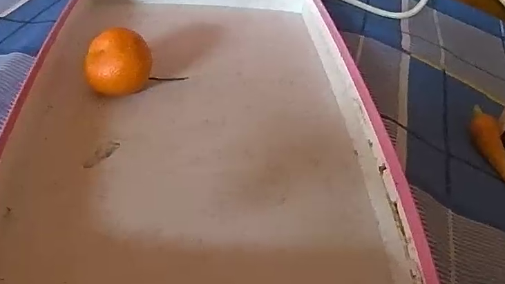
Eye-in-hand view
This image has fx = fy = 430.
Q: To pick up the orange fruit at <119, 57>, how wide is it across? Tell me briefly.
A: It's about 4.0 cm across.
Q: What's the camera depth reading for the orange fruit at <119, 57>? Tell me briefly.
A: The camera is 22.9 cm from the orange fruit at <119, 57>.
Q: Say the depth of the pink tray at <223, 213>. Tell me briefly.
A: Around 19.9 cm.
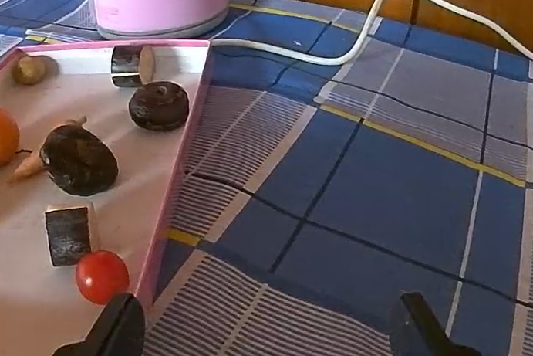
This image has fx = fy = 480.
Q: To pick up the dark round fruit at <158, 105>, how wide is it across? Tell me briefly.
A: It's about 4.2 cm across.
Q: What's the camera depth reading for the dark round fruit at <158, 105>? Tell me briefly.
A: The camera is 31.6 cm from the dark round fruit at <158, 105>.
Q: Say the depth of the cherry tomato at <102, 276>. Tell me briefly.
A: Around 20.5 cm.
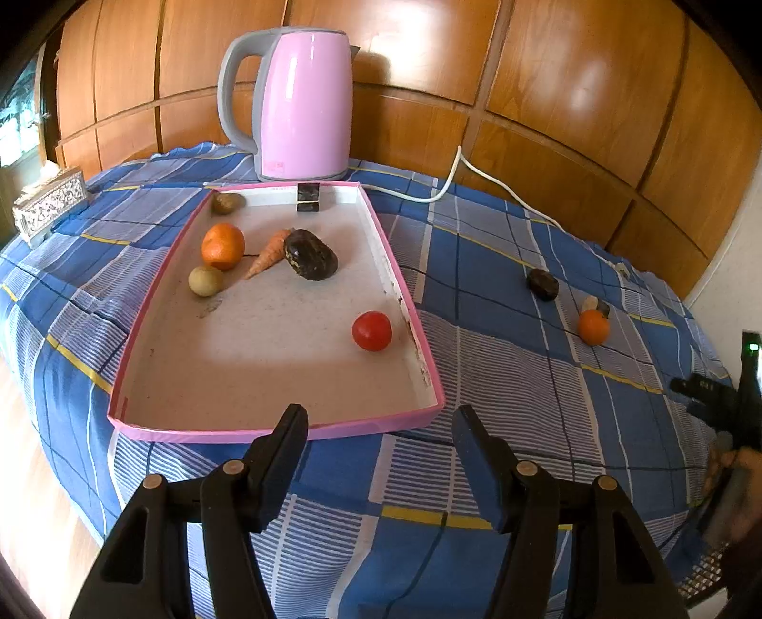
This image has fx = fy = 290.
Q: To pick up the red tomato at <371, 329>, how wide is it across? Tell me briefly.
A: It's about 2.5 cm across.
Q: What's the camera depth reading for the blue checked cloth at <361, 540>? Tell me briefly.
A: The camera is 11.8 cm from the blue checked cloth at <361, 540>.
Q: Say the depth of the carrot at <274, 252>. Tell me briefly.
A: Around 23.5 cm.
